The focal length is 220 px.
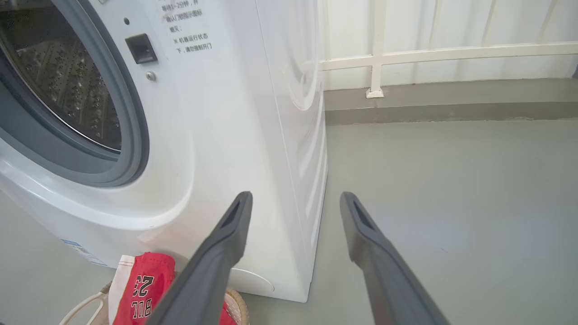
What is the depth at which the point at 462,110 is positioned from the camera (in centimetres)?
74.6

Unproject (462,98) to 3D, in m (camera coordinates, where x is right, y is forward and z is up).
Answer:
(0.618, 0.765, 0.224)

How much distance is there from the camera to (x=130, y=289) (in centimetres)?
32.7

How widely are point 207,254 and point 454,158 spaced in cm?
75.9

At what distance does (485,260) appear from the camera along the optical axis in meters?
0.403

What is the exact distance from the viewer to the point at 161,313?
0.170 feet

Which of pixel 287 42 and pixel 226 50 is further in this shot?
pixel 287 42

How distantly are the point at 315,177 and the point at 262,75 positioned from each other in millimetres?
282

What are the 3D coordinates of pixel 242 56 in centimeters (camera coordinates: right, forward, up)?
(-3.1, 15.1, 7.2)

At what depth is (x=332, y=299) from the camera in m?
0.399

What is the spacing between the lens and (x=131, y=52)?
0.579 ft

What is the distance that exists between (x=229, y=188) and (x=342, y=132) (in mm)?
656

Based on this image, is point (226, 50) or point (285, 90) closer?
point (226, 50)

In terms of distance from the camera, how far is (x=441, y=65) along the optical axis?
84.2 centimetres

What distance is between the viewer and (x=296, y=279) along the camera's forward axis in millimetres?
326

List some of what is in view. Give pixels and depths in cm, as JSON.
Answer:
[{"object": "blue label", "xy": [81, 252], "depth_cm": 49.5}, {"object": "steel drum", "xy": [68, 90], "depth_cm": 42.7}, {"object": "white railing", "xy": [379, 58], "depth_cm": 78.1}]

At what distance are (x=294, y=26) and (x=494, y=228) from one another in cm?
55.5

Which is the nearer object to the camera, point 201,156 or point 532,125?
point 201,156
